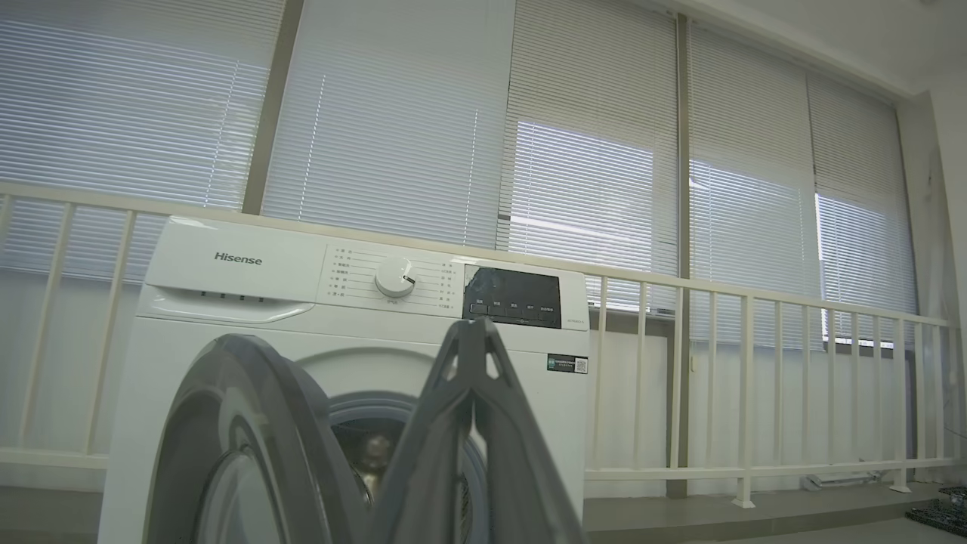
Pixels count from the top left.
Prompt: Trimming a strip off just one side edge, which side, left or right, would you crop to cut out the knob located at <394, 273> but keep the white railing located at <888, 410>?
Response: left

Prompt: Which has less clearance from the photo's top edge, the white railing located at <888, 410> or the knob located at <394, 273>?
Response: the knob

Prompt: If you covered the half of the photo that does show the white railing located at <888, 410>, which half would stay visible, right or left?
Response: left

